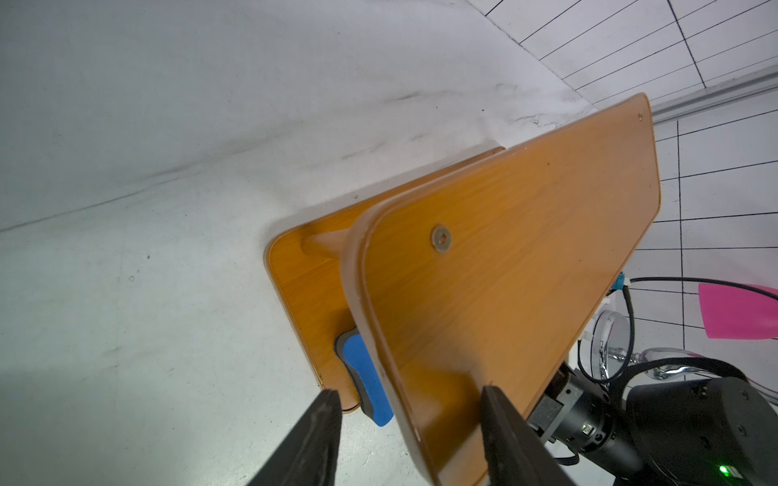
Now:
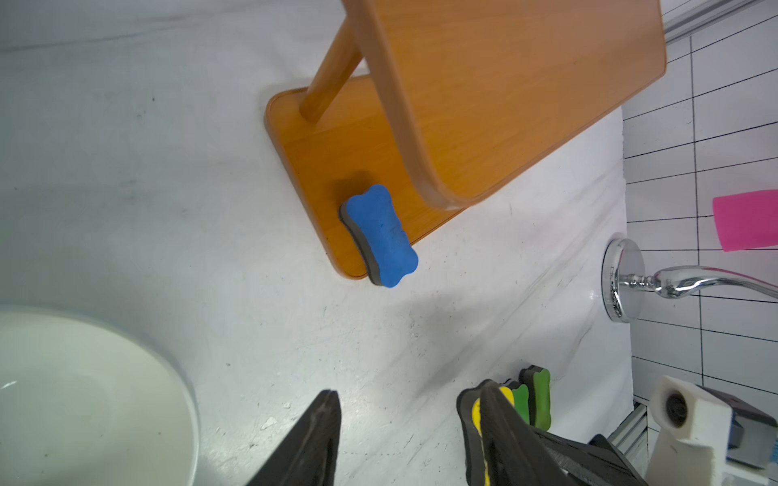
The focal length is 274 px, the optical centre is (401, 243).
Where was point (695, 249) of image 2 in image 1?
[682, 327]
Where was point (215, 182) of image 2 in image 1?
[207, 332]
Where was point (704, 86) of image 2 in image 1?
[692, 169]
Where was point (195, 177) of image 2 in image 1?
[186, 331]
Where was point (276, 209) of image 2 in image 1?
[270, 348]
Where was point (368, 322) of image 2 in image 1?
[358, 449]
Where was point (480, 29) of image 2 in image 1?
[492, 293]
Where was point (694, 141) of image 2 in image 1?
[680, 219]
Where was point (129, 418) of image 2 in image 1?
out of view
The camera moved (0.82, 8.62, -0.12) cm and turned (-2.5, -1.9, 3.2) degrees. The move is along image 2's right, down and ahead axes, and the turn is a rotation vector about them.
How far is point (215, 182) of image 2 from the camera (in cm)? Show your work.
In image 1: (207, 332)
Lens distortion: small
Corrected for the turn = (207, 332) rotated by (2.5, 1.9, -3.2) degrees = (228, 327)
Parallax in y = 327 - 182 = 145 px
Pixels from centre = 327 - 243 = 84 px
Depth = (focal length × move down - pixels from centre × move ahead) / parallax = (274 × 8.62 - 84 × (-0.12)) / 145 = (2361.88 - (-10.08)) / 145 = 2371.96 / 145 = 16.4 cm
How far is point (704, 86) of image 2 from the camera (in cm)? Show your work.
In image 1: (692, 169)
Lens distortion: small, but non-square pixels can throw off triangulation
Depth ≈ 51.4 cm
